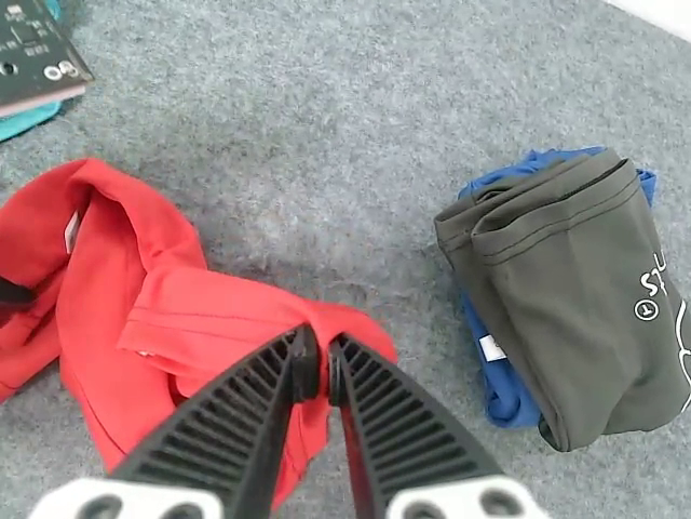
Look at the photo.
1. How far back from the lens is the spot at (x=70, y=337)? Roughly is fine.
0.21 meters
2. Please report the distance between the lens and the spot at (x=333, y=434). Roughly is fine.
0.28 meters
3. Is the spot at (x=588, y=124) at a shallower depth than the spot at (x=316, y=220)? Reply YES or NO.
NO
